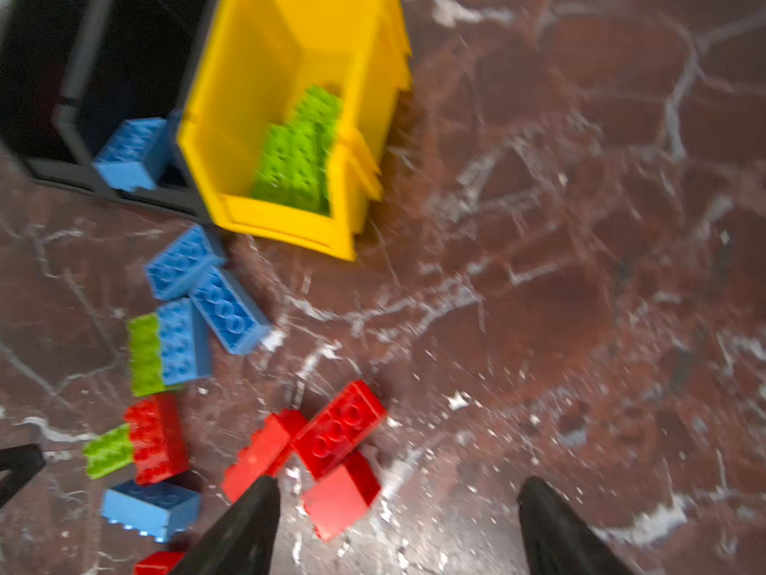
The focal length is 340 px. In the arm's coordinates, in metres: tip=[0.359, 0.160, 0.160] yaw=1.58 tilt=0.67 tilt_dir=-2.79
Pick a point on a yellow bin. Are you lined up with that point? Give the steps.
Yellow bin: at (283, 46)
Going straight down, the gripper lands at: (452, 411)
Error right in the picture ≈ -0.127 m
Error up in the picture ≈ 0.270 m
Picture right, in the arm's axes = (cos(yaw), sin(yaw)) = (cos(1.58), sin(1.58)) = (-0.009, 1.000)
Picture up, in the arm's axes = (-sin(yaw), cos(yaw)) = (-1.000, -0.009)
Move = error right * picture right + error up * picture up = -0.127 * (-0.009, 1.000) + 0.270 * (-1.000, -0.009) = (-0.269, -0.129) m
Goal = tip + move = (0.359, 0.160) + (-0.269, -0.129) = (0.090, 0.031) m
Length of the move = sqrt((-0.269)^2 + (-0.129)^2) = 0.298 m
Lined up (within 0.02 m)? 0.298 >= 0.02, so no
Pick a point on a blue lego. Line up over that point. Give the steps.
Blue lego: at (157, 509)
Going straight down, the gripper lands at: (452, 411)
Error right in the picture ≈ -0.221 m
Error up in the picture ≈ -0.072 m
Picture right, in the arm's axes = (cos(yaw), sin(yaw)) = (cos(1.58), sin(1.58)) = (-0.009, 1.000)
Picture up, in the arm's axes = (-sin(yaw), cos(yaw)) = (-1.000, -0.009)
Move = error right * picture right + error up * picture up = -0.221 * (-0.009, 1.000) + (-0.072) * (-1.000, -0.009) = (0.074, -0.220) m
Goal = tip + move = (0.359, 0.160) + (0.074, -0.220) = (0.433, -0.060) m
Length of the move = sqrt(0.074^2 + (-0.220)^2) = 0.232 m
Already lined up (within 0.02 m)? 0.232 >= 0.02, so no
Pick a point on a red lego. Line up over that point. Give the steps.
Red lego: at (160, 457)
Going straight down, the gripper lands at: (452, 411)
Error right in the picture ≈ -0.235 m
Error up in the picture ≈ -0.041 m
Picture right, in the arm's axes = (cos(yaw), sin(yaw)) = (cos(1.58), sin(1.58)) = (-0.009, 1.000)
Picture up, in the arm's axes = (-sin(yaw), cos(yaw)) = (-1.000, -0.009)
Move = error right * picture right + error up * picture up = -0.235 * (-0.009, 1.000) + (-0.041) * (-1.000, -0.009) = (0.043, -0.235) m
Goal = tip + move = (0.359, 0.160) + (0.043, -0.235) = (0.402, -0.075) m
Length of the move = sqrt(0.043^2 + (-0.235)^2) = 0.239 m
Already lined up (within 0.02 m)? 0.239 >= 0.02, so no
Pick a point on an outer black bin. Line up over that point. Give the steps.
Outer black bin: at (131, 73)
Going straight down, the gripper lands at: (452, 411)
Error right in the picture ≈ -0.262 m
Error up in the picture ≈ 0.259 m
Picture right, in the arm's axes = (cos(yaw), sin(yaw)) = (cos(1.58), sin(1.58)) = (-0.009, 1.000)
Picture up, in the arm's axes = (-sin(yaw), cos(yaw)) = (-1.000, -0.009)
Move = error right * picture right + error up * picture up = -0.262 * (-0.009, 1.000) + 0.259 * (-1.000, -0.009) = (-0.257, -0.264) m
Goal = tip + move = (0.359, 0.160) + (-0.257, -0.264) = (0.102, -0.104) m
Length of the move = sqrt((-0.257)^2 + (-0.264)^2) = 0.368 m
Already lined up (within 0.02 m)? 0.368 >= 0.02, so no
